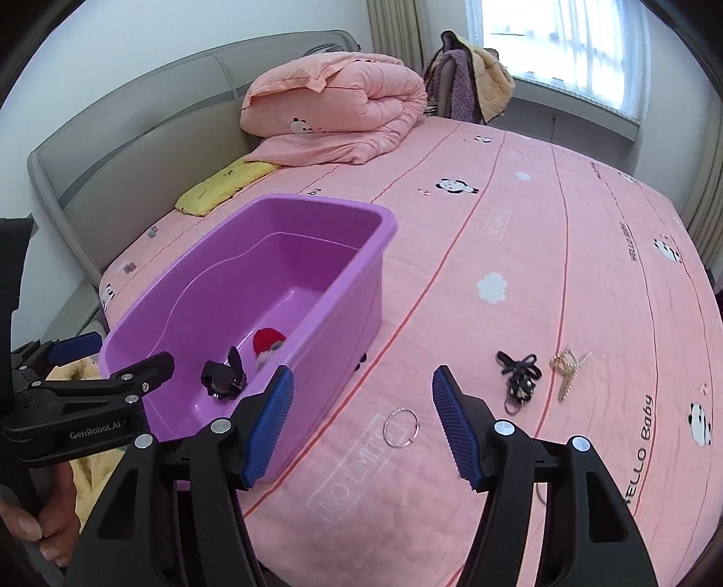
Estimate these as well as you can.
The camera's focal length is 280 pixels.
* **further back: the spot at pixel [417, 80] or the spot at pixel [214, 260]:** spot at pixel [417, 80]
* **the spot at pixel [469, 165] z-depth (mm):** 819
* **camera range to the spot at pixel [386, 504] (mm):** 265
